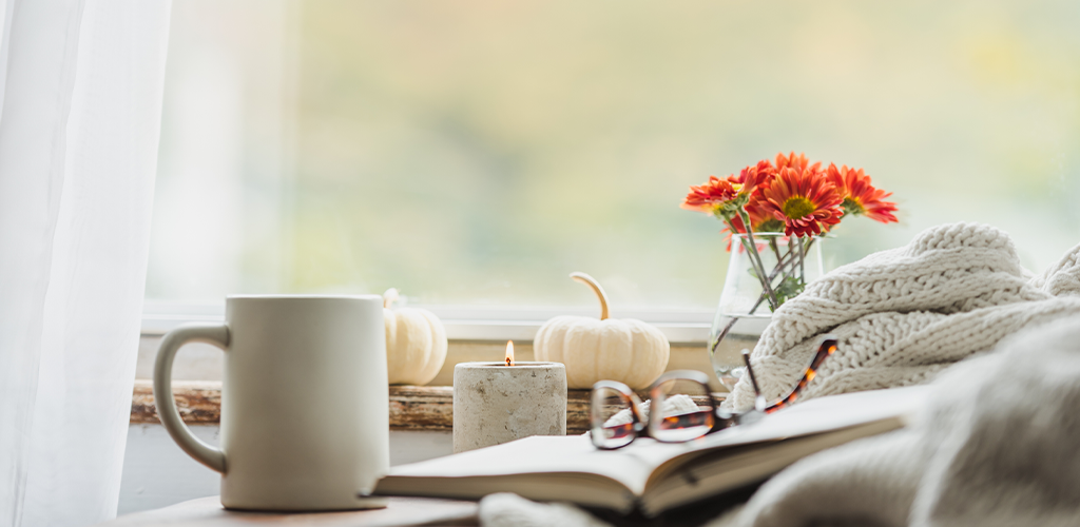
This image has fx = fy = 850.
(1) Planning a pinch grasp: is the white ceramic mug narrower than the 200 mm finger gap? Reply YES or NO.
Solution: YES
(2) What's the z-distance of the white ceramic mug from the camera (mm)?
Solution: 431
